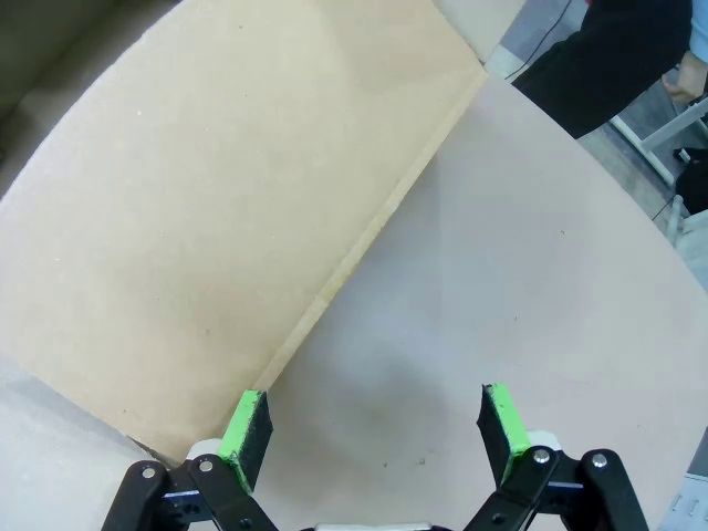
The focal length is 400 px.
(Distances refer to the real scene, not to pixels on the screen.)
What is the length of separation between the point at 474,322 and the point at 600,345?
100 mm

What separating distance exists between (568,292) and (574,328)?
0.081 ft

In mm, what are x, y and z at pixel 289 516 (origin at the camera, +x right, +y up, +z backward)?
(-37, -151, -225)

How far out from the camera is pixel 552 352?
241 mm

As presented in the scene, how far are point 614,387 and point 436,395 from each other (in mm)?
137

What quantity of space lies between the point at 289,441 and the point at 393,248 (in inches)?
5.42

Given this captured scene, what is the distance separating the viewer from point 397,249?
0.25 meters

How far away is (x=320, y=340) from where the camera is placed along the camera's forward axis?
9.60 inches

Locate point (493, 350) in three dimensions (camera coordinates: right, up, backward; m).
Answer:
(0.092, -0.045, -0.241)

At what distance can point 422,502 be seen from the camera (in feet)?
0.74

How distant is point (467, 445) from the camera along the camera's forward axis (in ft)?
0.76

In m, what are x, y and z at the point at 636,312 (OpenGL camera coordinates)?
(0.216, -0.025, -0.247)

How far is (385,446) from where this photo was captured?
0.23m

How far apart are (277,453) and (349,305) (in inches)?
4.06

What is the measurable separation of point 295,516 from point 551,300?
0.22 meters

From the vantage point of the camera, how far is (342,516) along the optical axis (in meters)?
0.23

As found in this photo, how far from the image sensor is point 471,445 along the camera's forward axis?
0.23 meters

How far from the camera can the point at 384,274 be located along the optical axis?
0.820ft
